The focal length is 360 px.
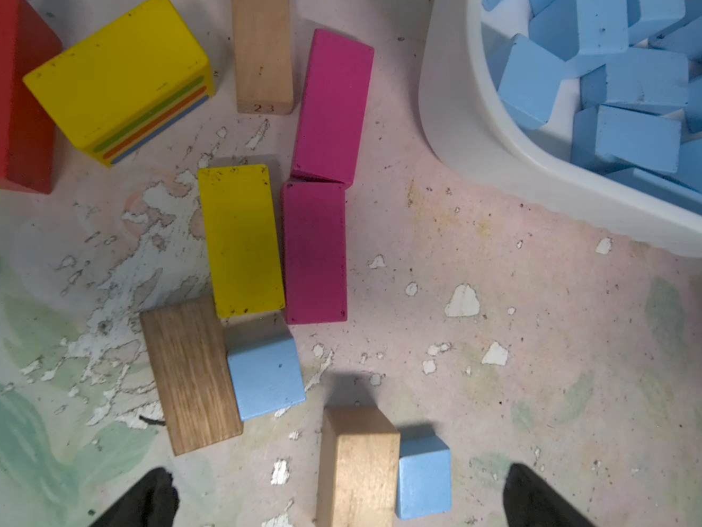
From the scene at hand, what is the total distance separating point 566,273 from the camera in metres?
0.216

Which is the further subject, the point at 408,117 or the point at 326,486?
the point at 408,117

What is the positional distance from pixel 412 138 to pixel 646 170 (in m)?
0.137

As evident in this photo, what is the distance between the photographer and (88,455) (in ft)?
0.489

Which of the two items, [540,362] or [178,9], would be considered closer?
[178,9]

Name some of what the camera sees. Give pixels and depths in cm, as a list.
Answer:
- blue cube [423,475]: 17.9 cm
- brown wooden block [188,372]: 14.6 cm
- tan wooden block [357,483]: 15.5 cm

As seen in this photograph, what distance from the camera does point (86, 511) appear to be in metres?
0.149

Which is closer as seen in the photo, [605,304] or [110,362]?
[110,362]

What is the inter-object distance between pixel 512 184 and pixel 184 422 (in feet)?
0.572

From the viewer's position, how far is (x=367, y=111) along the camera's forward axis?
18.2cm

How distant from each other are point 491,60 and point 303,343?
0.159 meters

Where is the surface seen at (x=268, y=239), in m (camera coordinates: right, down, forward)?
(-0.037, -0.010, 0.156)

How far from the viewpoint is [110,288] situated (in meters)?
0.151

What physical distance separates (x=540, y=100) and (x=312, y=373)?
164mm

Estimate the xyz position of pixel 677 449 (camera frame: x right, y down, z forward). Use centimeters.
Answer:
(21.9, 11.7, 24.6)

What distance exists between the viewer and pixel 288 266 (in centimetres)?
15.9

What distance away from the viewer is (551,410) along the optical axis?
0.216 meters

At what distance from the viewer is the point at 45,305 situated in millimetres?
144
